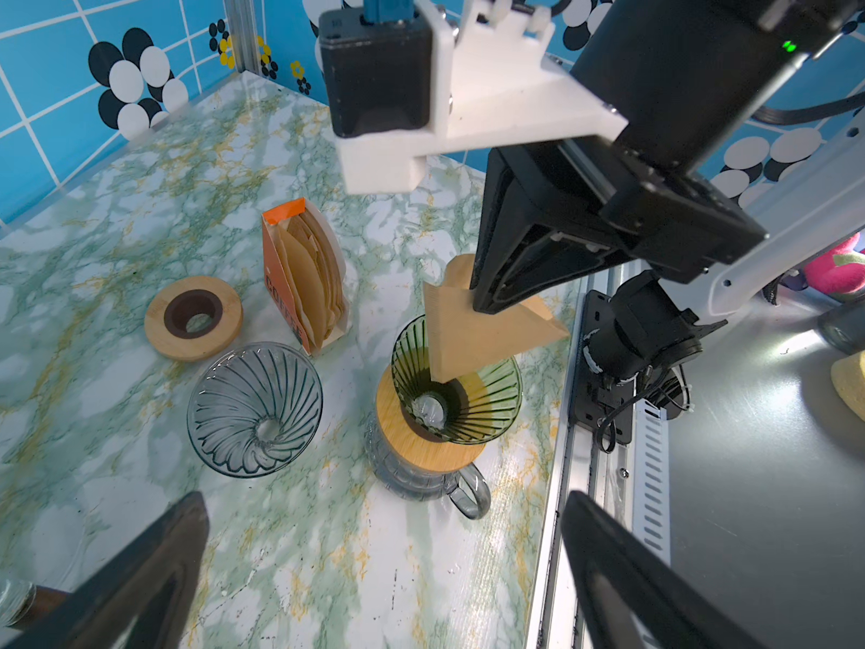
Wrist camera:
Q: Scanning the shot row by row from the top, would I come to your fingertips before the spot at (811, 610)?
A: yes
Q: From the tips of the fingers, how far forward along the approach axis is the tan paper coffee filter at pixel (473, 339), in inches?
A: 4.7 inches
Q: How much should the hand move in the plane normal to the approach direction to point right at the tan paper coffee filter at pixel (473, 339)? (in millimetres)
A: 56 millimetres to the right, 28 millimetres down
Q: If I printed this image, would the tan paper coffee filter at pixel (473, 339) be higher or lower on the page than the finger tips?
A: higher
